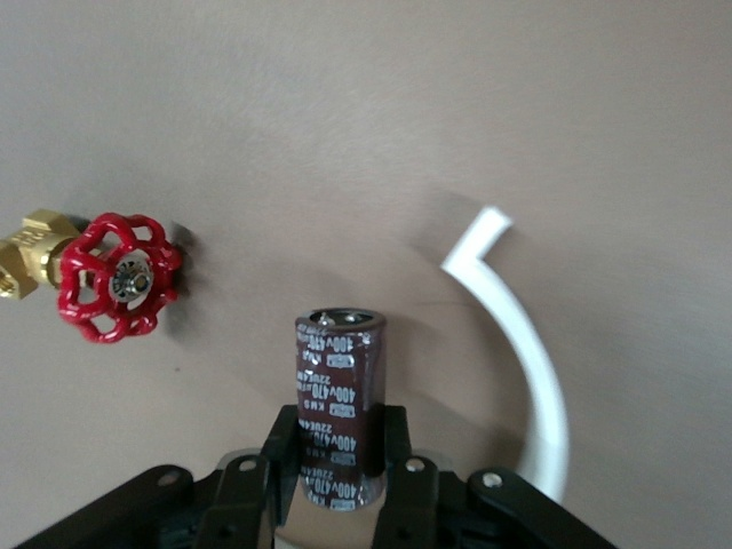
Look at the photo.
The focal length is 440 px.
pixel x=610, y=180 depth (from camera): 6.1 in
pixel x=462, y=96 depth (from camera): 6.3 in
pixel x=644, y=365 depth (from camera): 6.4 in
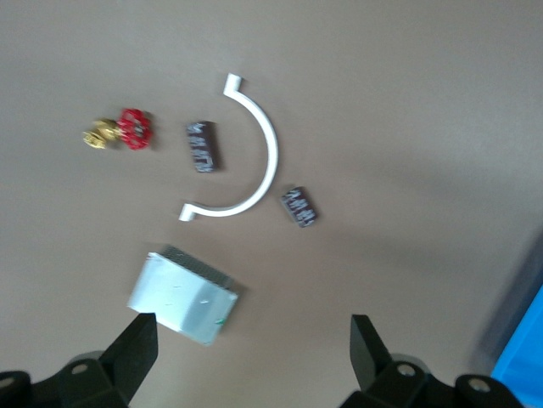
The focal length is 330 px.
pixel x=125, y=98 depth (from camera): 16.8 in
pixel x=375, y=378 depth (from camera): 4.3 in
pixel x=343, y=188 depth (from camera): 17.0 in
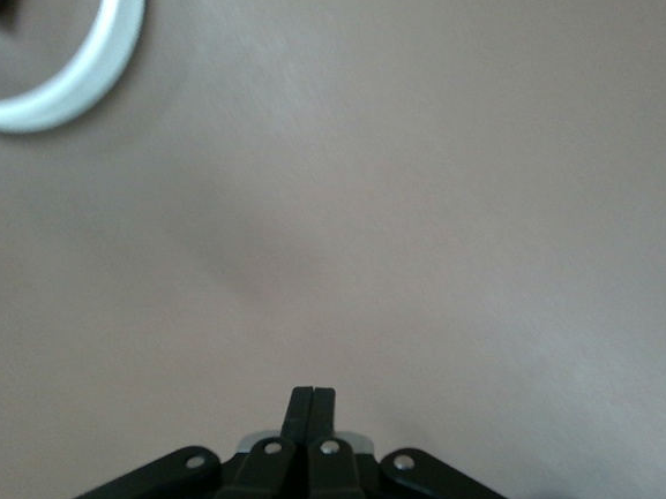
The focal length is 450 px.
pixel x=470, y=60 depth (from camera): 9.6 in
pixel x=526, y=213 depth (from camera): 9.7 in
pixel x=436, y=20 depth (from camera): 9.6 in
